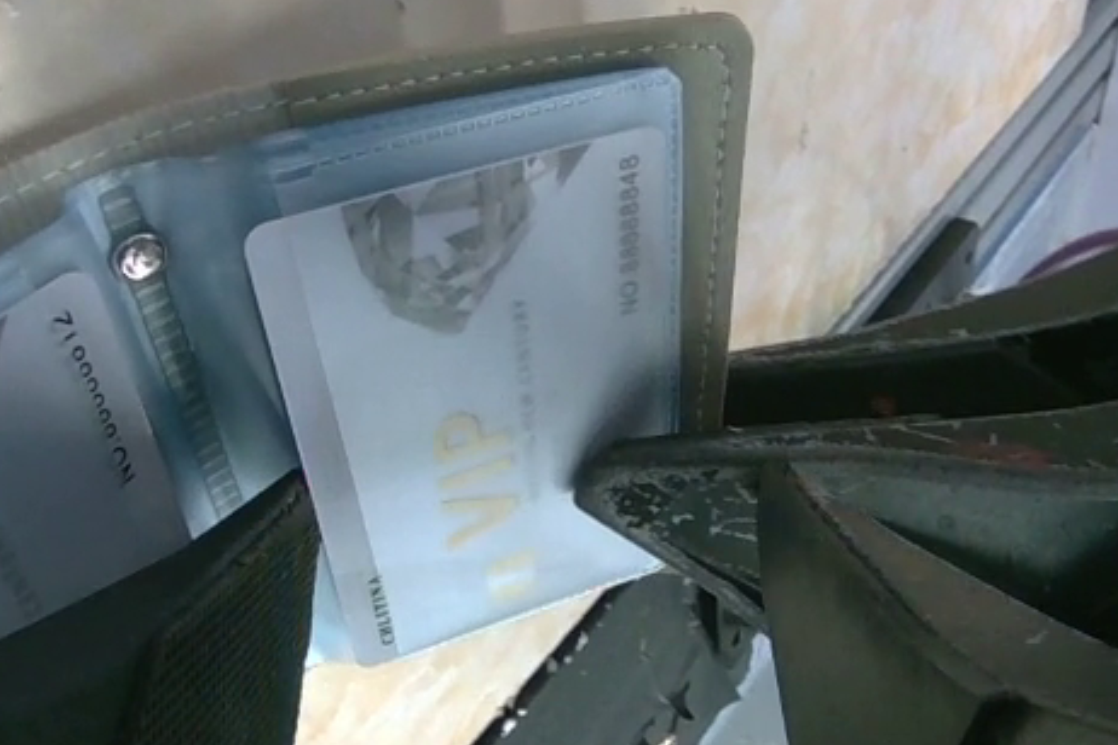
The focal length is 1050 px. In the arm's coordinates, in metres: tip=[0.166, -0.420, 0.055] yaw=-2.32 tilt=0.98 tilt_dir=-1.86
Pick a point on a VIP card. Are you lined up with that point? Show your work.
VIP card: at (460, 390)
Where the gripper would land if it went straight down: (494, 465)
Gap right in the picture ≈ -0.005 m
Gap up in the picture ≈ 0.014 m
Picture right, in the arm's axes = (cos(yaw), sin(yaw)) = (cos(-2.32), sin(-2.32)) = (-0.681, -0.732)
Picture up, in the arm's axes = (-sin(yaw), cos(yaw)) = (0.732, -0.681)
Move = gap right × picture right + gap up × picture up = -0.005 × (-0.681, -0.732) + 0.014 × (0.732, -0.681) = (0.014, -0.006) m
Target = tip + move = (0.166, -0.420) + (0.014, -0.006) = (0.180, -0.426) m
Distance to move = √(0.014² + (-0.006)²) = 0.015 m
Lined up (within 0.02 m)? 0.015 < 0.02, so yes
